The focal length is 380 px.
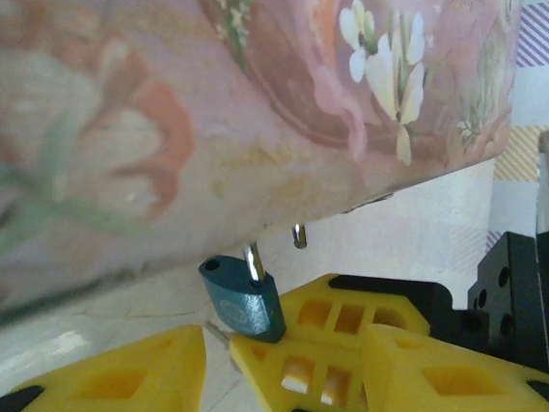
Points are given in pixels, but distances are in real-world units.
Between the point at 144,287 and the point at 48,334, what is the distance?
32 mm

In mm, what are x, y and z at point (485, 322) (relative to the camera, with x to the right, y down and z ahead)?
(63, 35, 112)

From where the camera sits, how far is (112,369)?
0.233ft

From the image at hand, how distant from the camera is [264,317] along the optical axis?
11.2 cm

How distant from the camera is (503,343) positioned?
0.336 ft

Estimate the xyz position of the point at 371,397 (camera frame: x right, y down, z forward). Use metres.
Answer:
(0.022, 0.044, 0.086)

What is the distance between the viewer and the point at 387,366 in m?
0.074

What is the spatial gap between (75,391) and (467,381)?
70mm

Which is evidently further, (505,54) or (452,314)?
(505,54)

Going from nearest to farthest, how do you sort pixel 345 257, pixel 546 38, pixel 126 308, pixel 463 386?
pixel 463 386 → pixel 126 308 → pixel 345 257 → pixel 546 38

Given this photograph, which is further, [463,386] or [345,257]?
[345,257]

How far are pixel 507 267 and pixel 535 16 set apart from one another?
61.0 centimetres

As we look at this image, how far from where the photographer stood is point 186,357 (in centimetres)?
7.7

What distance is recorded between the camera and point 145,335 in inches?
5.40

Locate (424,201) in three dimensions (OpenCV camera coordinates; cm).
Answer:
(13.7, -0.4, 34.3)

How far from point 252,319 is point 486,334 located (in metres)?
0.069

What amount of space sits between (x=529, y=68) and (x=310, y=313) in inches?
24.42

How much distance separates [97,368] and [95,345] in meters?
0.060

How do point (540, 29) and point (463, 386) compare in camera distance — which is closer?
point (463, 386)

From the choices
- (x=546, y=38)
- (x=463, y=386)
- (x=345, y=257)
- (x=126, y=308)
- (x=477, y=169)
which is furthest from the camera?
(x=546, y=38)

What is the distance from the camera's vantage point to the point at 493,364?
6.8 cm

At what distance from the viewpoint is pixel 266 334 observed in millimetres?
117

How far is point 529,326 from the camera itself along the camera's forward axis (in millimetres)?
98
